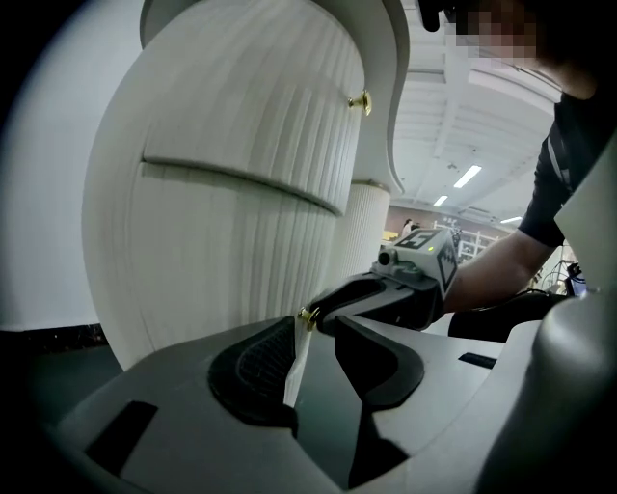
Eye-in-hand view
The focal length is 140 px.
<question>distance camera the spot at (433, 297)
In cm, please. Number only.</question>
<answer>13.3</answer>
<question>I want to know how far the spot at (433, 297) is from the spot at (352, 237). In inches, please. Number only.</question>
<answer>22.4</answer>
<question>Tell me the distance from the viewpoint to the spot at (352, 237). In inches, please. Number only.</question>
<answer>27.1</answer>
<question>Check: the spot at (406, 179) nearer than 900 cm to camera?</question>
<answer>yes</answer>
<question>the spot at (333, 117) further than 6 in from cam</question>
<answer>no</answer>
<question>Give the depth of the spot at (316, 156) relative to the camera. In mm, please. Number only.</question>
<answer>90</answer>
